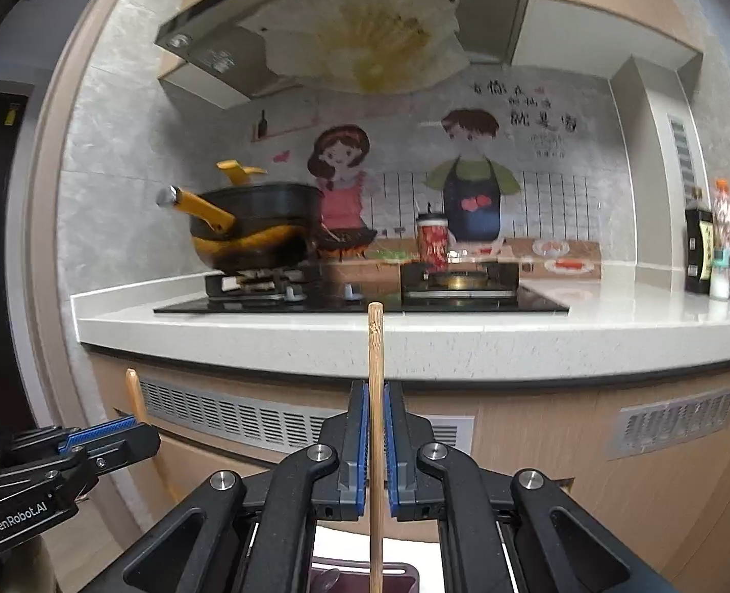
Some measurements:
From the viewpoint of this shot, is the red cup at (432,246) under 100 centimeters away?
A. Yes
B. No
A
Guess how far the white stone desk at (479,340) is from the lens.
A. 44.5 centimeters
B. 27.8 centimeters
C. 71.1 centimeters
B
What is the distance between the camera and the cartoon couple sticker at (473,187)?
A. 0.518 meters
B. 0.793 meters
B
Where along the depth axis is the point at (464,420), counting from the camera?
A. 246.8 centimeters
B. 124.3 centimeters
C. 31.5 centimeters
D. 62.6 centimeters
C
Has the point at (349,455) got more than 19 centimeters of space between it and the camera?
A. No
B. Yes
A
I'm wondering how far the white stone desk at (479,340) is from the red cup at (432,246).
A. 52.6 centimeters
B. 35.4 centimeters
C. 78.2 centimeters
A
